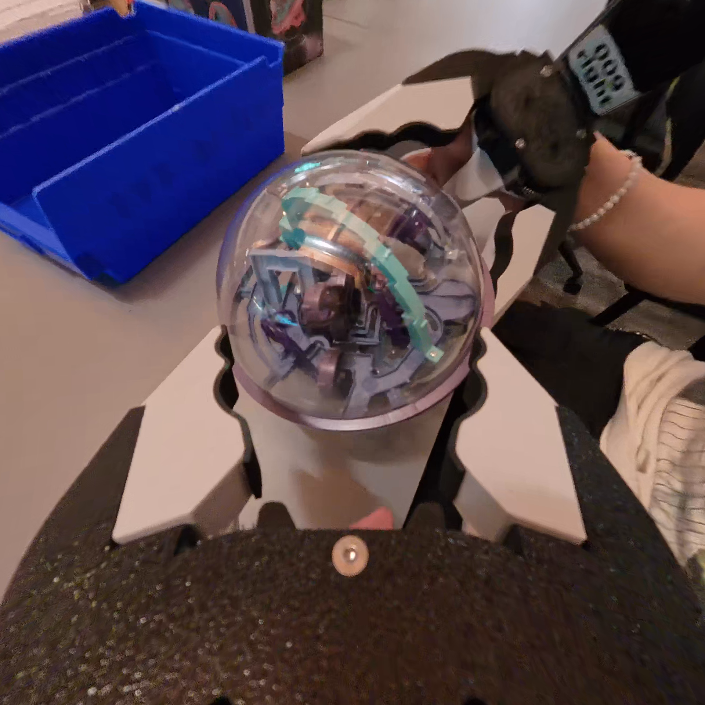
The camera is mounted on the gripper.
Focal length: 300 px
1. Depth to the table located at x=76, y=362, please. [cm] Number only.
24.8
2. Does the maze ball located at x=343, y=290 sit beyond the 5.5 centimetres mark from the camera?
yep
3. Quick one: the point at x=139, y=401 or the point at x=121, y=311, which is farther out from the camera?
point at x=121, y=311
